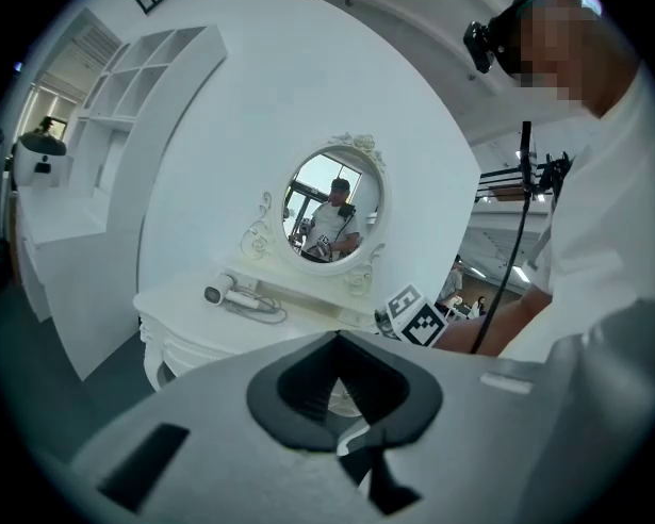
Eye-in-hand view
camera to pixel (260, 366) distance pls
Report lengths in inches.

2.6

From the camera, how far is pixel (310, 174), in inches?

27.9

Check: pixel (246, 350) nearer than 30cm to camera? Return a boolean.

false

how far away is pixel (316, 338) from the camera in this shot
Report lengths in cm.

9.9

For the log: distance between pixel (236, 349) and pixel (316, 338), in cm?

39.7

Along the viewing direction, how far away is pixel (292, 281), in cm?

73.8

